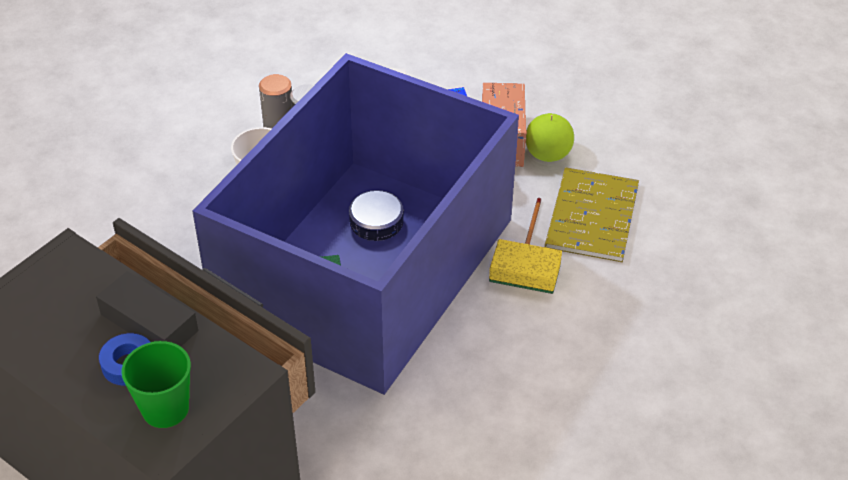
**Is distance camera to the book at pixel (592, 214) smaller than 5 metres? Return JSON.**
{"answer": true}

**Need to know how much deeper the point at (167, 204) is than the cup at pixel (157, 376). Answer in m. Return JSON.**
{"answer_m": 0.62}

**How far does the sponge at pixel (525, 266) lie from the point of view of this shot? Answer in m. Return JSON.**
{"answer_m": 1.96}

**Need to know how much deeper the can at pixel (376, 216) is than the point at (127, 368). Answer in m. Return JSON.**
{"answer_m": 0.59}

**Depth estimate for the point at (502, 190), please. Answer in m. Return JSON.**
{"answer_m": 1.97}

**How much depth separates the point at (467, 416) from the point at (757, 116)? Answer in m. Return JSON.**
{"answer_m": 0.45}

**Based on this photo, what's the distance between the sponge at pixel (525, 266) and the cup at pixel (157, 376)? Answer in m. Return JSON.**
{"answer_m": 0.67}

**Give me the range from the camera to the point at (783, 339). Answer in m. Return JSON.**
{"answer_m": 1.90}

